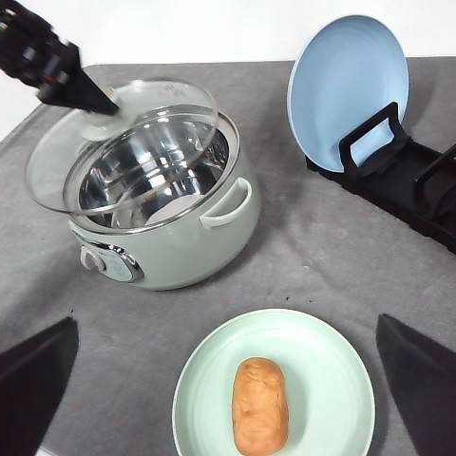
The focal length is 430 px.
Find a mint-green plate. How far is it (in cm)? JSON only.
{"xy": [328, 385], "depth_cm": 43.3}
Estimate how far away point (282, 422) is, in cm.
39.2
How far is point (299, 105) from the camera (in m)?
0.555
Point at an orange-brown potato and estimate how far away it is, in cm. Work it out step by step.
Location: (260, 413)
Opposite edges: (232, 406), (287, 406)
Apparent span = 287 − 232 = 55 px
Physical span ≈ 5.1 cm
Distance from the camera = focal length × physical span ÷ apparent span = 430 × 5.1 ÷ 55 = 39.9 cm
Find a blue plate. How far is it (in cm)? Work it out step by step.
Location: (349, 71)
Opposite edges: (294, 133), (397, 43)
Apparent span = √((397 − 294)² + (133 − 43)²) = 137 px
Physical span ≈ 18.7 cm
Distance from the camera = focal length × physical span ÷ apparent span = 430 × 18.7 ÷ 137 = 58.7 cm
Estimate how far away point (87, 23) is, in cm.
103.8
